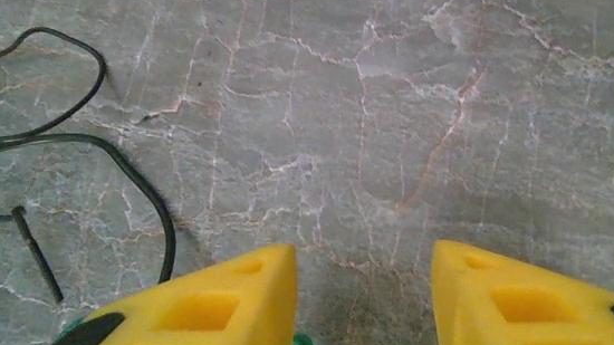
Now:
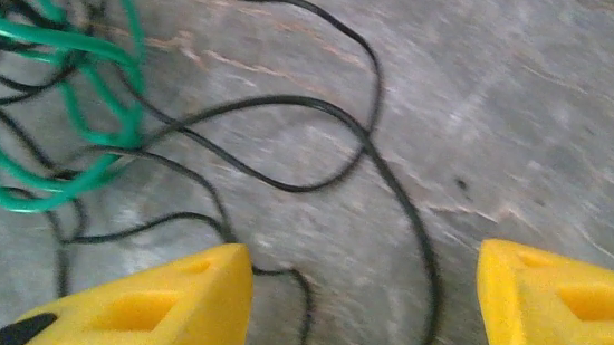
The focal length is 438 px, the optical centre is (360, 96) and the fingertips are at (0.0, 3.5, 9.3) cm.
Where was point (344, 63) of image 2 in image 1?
[62, 56]
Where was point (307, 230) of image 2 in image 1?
[61, 181]
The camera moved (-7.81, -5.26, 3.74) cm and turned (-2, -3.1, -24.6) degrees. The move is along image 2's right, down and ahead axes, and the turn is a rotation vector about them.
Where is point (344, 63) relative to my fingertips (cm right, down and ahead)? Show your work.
Same point in image 1: (62, 56)
Lens distortion: small
Without the rotation = (62, 56) rotated by (2, 3.1, 24.6) degrees = (138, -70)
Shift in x = 138 - 344 = -206 px
Pixels from centre = 138 - 360 = -222 px
Depth = (focal length * move right - pixels from centre * move ahead) / shift = (438 * (-7.81) - (-222) * 3.74) / (-206) = (-3420.78 - (-830.28)) / (-206) = -2590.5 / (-206) = 12.6 cm
Right of the camera = (x - centre x) * depth / focal length = (344 - 360) * 12.6 / 438 = -0.5 cm
Down from the camera = (y - centre y) * depth / focal length = (63 - 96) * 12.6 / 438 = -0.9 cm
Offset = (right, down, depth) - fingertips = (-0.5, -0.9, 12.6) - (0.0, 3.5, 9.3) = (-0.5, -4.4, 3.3) cm
Would closing now pinch that exact spot? no
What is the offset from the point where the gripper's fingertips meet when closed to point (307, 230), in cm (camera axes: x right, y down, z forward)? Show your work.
Same point in image 1: (61, 181)
Lens distortion: small
Without the rotation = (61, 181) rotated by (2, 3.1, 24.6) degrees = (90, 41)
Shift in x = 90 - 307 = -217 px
Pixels from centre = 90 - 360 = -270 px
Depth = (focal length * move right - pixels from centre * move ahead) / shift = (438 * (-7.81) - (-270) * 3.74) / (-217) = (-3420.78 - (-1009.8)) / (-217) = -2410.98 / (-217) = 11.1 cm
Right of the camera = (x - centre x) * depth / focal length = (307 - 360) * 11.1 / 438 = -1.3 cm
Down from the camera = (y - centre y) * depth / focal length = (230 - 96) * 11.1 / 438 = 3.4 cm
Offset = (right, down, depth) - fingertips = (-1.3, 3.4, 11.1) - (0.0, 3.5, 9.3) = (-1.3, -0.1, 1.8) cm
Would closing now pinch that exact spot? no
